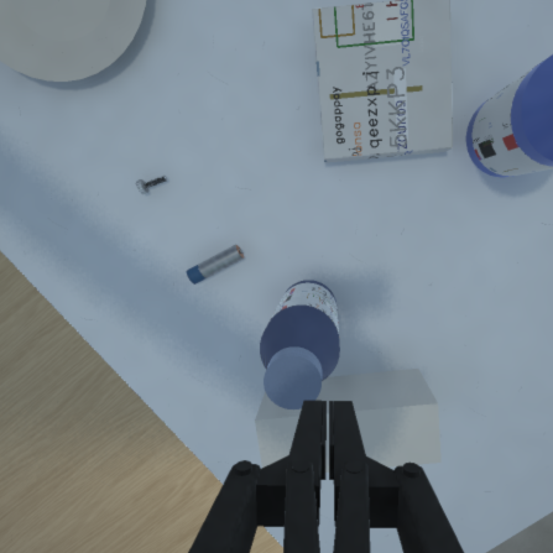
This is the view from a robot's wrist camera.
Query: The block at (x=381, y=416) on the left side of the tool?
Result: No
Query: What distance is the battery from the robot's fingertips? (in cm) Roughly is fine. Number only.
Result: 22
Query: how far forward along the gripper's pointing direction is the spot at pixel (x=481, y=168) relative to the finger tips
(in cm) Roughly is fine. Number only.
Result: 20
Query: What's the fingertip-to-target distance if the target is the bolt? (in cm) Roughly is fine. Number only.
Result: 27
